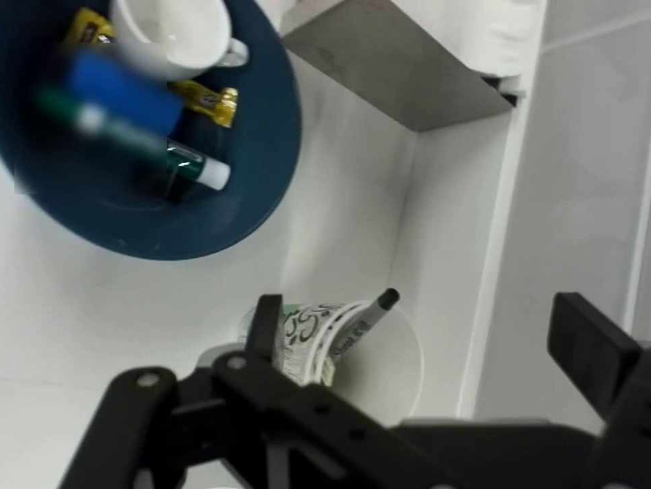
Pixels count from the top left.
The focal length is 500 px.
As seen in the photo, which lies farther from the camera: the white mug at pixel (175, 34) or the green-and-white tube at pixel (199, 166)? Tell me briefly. The green-and-white tube.
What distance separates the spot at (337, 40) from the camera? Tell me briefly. It's roughly 36.5 cm from the lens.
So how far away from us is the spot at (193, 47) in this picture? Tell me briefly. It's roughly 27.5 cm from the lens.
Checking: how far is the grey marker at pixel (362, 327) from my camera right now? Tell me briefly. It's about 27.3 cm away.
